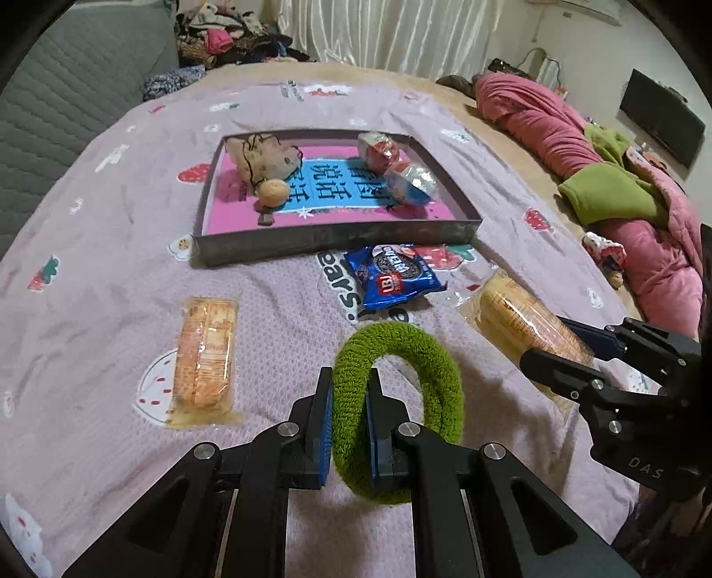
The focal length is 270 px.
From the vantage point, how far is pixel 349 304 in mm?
225

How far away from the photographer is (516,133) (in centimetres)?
66.0

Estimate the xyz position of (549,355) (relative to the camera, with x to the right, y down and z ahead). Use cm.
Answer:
(10.6, 2.7, 11.8)

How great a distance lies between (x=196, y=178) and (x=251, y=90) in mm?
473

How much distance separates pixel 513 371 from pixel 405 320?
104 millimetres

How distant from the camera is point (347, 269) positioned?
0.251m

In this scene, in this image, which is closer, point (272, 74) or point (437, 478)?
point (437, 478)

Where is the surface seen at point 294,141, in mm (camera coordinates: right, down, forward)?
(-86, -248, 359)

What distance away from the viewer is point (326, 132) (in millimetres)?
362

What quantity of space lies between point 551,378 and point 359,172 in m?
0.332

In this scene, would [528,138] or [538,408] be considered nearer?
[538,408]

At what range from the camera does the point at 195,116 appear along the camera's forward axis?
406 millimetres

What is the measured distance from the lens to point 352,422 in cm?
10.1

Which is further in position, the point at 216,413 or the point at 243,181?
the point at 243,181

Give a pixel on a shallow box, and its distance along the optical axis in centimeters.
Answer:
(338, 242), 25.8 centimeters

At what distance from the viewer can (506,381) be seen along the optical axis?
0.191 metres

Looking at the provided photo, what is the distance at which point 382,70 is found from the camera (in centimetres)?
108.2
